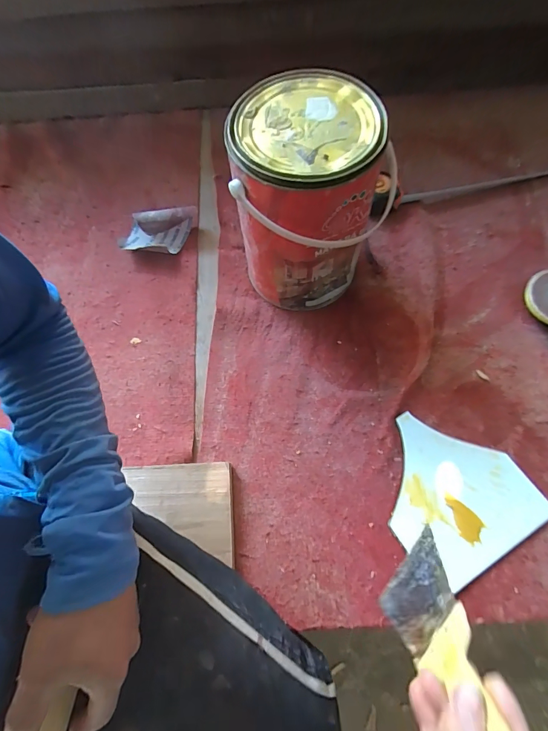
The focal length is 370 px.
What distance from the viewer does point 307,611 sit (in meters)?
0.443

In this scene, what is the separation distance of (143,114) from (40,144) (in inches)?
8.36

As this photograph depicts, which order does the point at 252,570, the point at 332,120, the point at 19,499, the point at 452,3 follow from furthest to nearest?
the point at 452,3, the point at 252,570, the point at 332,120, the point at 19,499

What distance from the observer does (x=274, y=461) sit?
50.7 cm

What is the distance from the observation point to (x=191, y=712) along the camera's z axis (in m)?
0.332

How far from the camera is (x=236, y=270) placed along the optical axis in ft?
2.023

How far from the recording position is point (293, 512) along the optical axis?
1.585 ft

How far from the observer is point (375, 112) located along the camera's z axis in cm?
40.1

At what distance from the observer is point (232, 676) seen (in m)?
0.346

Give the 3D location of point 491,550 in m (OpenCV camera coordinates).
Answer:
(0.265, 0.226, 0.451)

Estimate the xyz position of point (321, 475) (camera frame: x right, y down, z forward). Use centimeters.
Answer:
(6.4, 14.9, 49.8)

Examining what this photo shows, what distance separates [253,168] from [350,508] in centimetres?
41.6

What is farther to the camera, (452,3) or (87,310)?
(452,3)

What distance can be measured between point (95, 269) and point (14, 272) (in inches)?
14.72

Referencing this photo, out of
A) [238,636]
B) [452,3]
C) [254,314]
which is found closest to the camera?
[238,636]

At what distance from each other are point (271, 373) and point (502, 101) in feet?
2.370

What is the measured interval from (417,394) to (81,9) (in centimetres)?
77.1

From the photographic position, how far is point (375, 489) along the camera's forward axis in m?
0.495

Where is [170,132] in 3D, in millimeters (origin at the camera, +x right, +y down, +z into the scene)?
(-219, -494, 787)

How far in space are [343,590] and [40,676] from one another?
32.2cm

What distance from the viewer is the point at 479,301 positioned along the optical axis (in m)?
0.593

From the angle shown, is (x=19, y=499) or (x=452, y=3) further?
(x=452, y=3)

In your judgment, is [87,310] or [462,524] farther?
[87,310]
